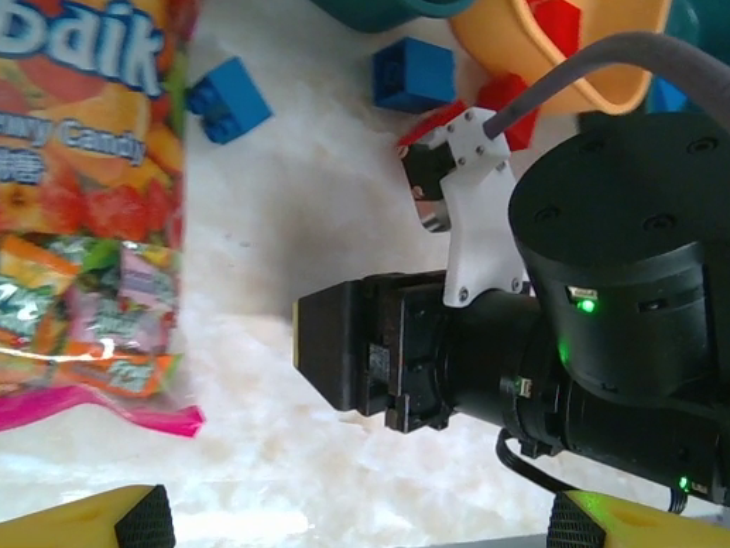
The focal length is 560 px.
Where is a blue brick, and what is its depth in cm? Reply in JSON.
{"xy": [411, 71], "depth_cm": 31.8}
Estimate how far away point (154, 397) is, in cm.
25.1
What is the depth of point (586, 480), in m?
0.50
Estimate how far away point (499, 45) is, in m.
0.36
